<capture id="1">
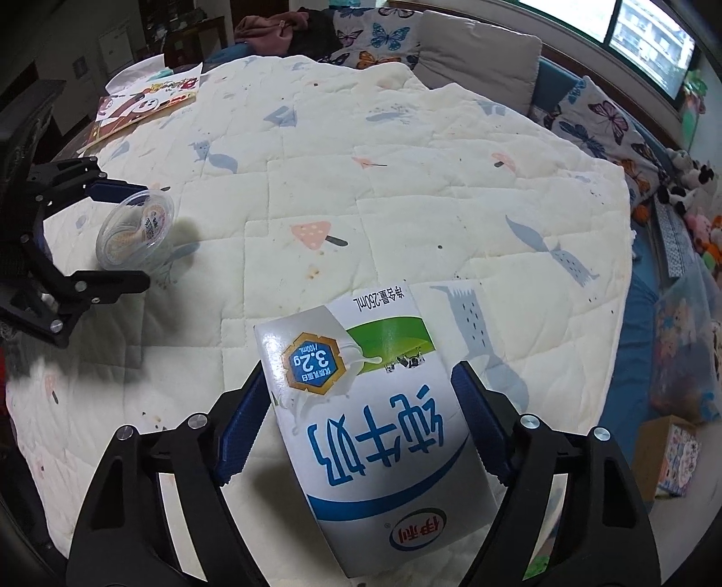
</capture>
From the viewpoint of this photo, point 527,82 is 31.5 inches away.
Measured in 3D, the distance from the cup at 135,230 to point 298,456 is 7.4 inches.
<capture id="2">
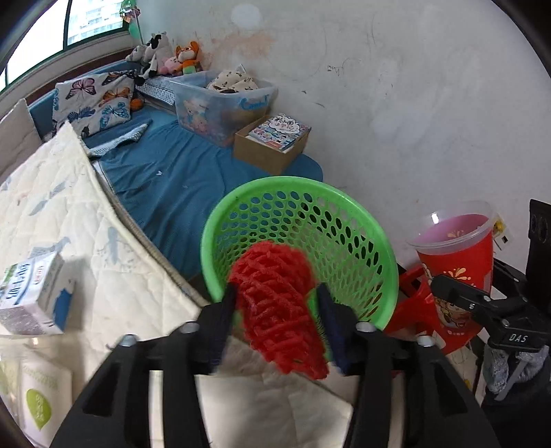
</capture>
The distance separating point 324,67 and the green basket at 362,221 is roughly 26.8 inches.
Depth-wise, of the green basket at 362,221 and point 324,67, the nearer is the green basket at 362,221.
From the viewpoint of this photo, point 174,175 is 26.3 inches away.
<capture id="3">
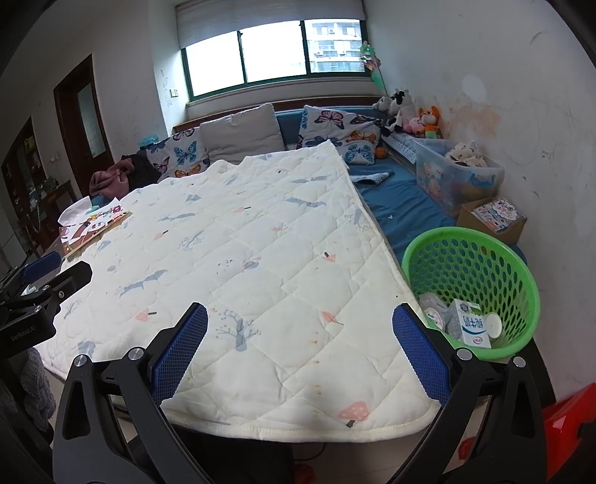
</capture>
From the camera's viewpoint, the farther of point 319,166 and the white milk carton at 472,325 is point 319,166.
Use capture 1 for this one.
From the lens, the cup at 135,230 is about 5.8 inches away.
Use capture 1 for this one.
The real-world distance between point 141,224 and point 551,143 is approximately 16.8 inches.
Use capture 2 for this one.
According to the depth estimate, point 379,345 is 2.5 inches from the camera.
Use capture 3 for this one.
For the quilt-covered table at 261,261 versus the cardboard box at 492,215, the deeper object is the cardboard box.
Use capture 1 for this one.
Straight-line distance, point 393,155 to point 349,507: 9.5 inches.
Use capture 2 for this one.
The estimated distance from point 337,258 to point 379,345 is 13.4 inches.
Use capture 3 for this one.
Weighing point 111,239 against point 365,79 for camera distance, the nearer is point 111,239.
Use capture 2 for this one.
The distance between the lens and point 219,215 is 10.4 inches.
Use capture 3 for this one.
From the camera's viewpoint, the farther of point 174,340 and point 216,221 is point 216,221.
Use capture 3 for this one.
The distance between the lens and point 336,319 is 9.1 inches.
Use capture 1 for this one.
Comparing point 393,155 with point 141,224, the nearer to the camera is point 141,224.
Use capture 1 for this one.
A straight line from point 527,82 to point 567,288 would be 49.4 inches long.
